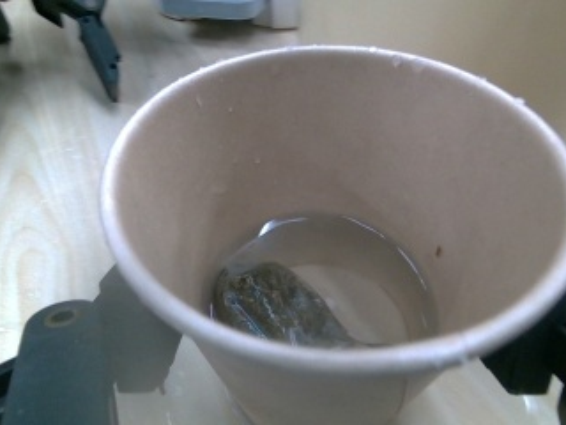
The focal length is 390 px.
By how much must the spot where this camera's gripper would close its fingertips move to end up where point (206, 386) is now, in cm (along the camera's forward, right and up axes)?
(0.5, -3.2, -4.7)

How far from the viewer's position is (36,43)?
0.885ft

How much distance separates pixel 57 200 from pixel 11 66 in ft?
0.47

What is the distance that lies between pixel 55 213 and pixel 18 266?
0.03 m

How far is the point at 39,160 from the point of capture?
187 millimetres

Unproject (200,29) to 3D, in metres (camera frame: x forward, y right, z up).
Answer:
(0.284, -0.061, 0.136)

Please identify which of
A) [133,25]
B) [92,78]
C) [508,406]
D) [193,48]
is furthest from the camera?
[133,25]

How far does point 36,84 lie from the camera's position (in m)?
0.23

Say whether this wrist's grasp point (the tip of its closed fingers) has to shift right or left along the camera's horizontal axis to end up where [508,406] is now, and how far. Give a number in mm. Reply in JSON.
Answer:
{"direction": "right", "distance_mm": 55}

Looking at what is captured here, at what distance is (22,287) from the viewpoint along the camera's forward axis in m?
0.14

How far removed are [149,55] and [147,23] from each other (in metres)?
0.05

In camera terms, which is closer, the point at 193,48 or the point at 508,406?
the point at 508,406

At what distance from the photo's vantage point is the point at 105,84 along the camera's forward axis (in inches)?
8.19

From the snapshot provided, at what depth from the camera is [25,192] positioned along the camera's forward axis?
17.2 centimetres

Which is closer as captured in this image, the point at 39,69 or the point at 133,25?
the point at 39,69

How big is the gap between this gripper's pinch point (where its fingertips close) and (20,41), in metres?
0.28

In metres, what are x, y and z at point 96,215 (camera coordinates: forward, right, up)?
(0.163, -0.080, -0.001)

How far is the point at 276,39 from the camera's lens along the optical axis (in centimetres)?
27.2

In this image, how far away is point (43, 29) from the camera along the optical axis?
0.931 feet

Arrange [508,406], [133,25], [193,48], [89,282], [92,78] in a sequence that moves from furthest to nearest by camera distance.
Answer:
[133,25] > [193,48] > [92,78] > [89,282] > [508,406]

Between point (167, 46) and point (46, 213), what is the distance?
0.15 m

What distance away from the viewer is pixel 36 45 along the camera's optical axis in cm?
26.7

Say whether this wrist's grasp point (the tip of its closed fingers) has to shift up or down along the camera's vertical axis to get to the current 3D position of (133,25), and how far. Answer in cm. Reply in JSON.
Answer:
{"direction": "up", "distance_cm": 14.8}

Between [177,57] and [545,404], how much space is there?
0.850 ft

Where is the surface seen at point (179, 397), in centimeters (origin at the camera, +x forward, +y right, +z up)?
(11.5, -3.1, -5.6)

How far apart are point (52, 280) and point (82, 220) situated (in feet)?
0.10
